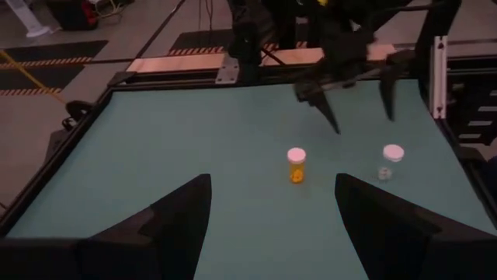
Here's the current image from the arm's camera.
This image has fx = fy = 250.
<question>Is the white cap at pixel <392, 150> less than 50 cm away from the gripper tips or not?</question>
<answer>Yes.</answer>
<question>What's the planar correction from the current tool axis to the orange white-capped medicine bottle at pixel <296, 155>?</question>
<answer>Right 5.6 cm / down 8.8 cm.</answer>
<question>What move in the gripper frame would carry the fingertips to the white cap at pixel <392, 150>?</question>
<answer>Right 19.1 cm / down 7.7 cm / forward 23.5 cm.</answer>
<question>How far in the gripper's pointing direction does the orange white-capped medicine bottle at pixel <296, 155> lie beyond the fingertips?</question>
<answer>Roughly 24.5 cm.</answer>
